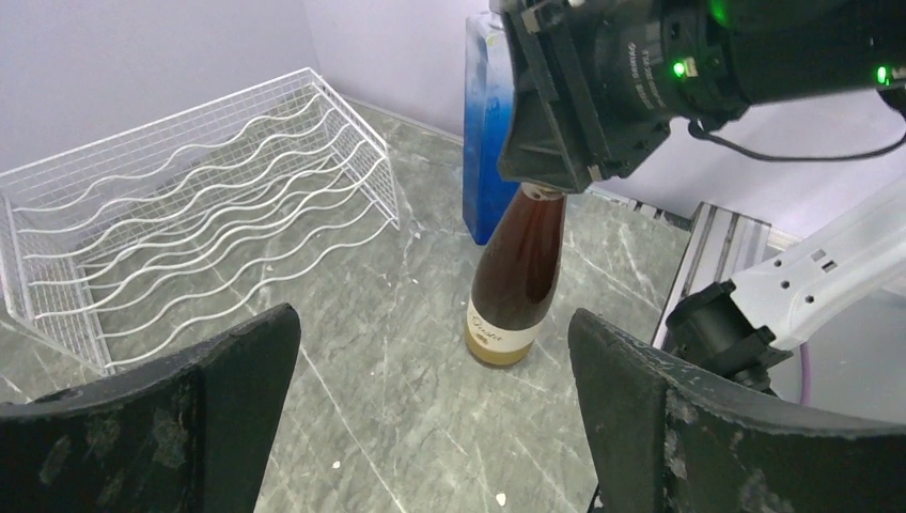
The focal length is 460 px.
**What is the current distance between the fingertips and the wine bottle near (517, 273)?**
8.8 in

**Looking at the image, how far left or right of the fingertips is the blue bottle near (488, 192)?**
1.8 in to the right

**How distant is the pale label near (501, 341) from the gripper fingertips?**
11.9 in

